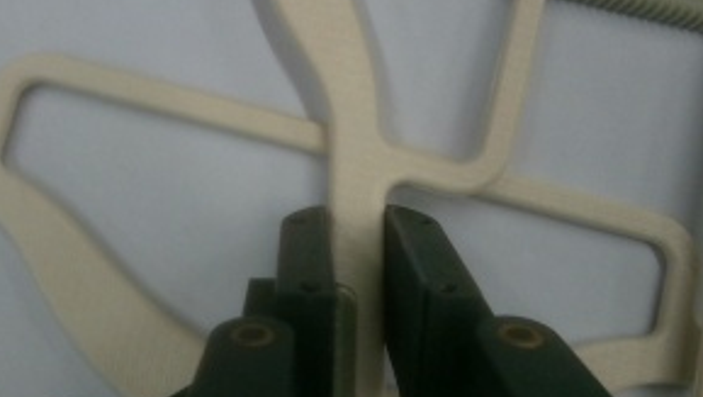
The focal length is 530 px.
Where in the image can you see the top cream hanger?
(344, 115)

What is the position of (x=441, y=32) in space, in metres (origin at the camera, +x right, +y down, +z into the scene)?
(0.020, -0.037, 0.123)

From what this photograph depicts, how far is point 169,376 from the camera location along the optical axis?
0.281ft

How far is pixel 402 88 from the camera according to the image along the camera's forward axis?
120mm

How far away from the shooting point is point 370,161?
0.310 feet

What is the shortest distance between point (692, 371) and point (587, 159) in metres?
0.05

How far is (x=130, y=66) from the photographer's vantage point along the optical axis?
0.11 metres

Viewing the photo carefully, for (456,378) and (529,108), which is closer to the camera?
(456,378)

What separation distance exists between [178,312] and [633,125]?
0.11 m

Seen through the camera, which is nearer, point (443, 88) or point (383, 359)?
point (383, 359)

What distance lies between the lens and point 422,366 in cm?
7.1

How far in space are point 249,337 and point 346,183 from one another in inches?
1.43

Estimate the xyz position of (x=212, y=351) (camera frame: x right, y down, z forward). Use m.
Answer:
(-0.017, 0.018, 0.062)

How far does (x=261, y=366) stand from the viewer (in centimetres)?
6.0

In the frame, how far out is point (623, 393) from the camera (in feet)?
0.39

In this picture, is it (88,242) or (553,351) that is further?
(88,242)

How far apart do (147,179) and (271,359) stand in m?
0.06

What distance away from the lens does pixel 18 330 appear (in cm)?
10.3
